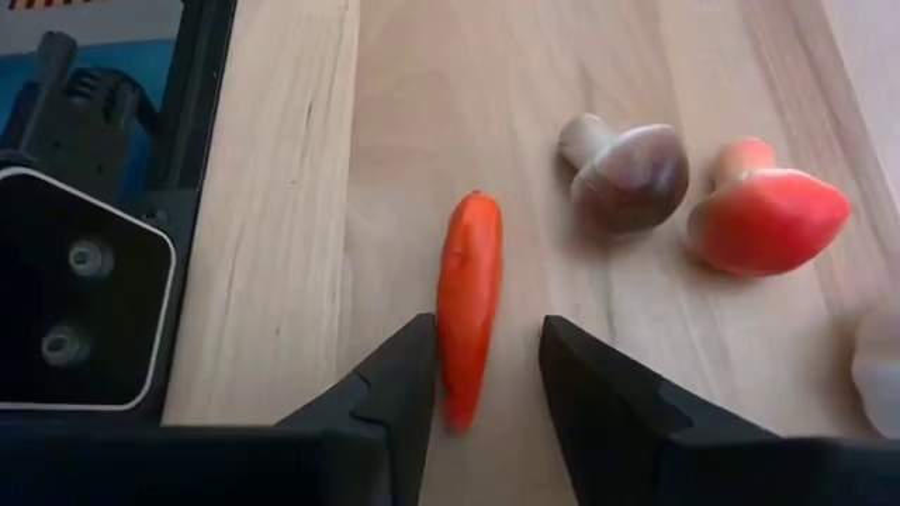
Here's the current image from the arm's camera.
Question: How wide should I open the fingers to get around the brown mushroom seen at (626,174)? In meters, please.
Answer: 0.023

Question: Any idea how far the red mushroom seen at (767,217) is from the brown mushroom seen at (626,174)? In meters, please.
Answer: 0.028

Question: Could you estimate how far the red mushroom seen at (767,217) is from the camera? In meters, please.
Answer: 0.089

